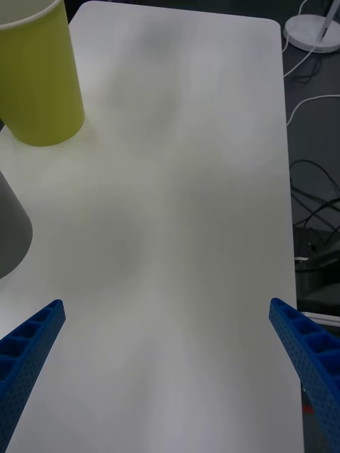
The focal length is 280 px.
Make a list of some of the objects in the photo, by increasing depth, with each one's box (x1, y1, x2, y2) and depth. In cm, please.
- yellow-green cup: [0, 0, 84, 146], 48.3 cm
- white lamp base: [283, 14, 340, 53], 209.9 cm

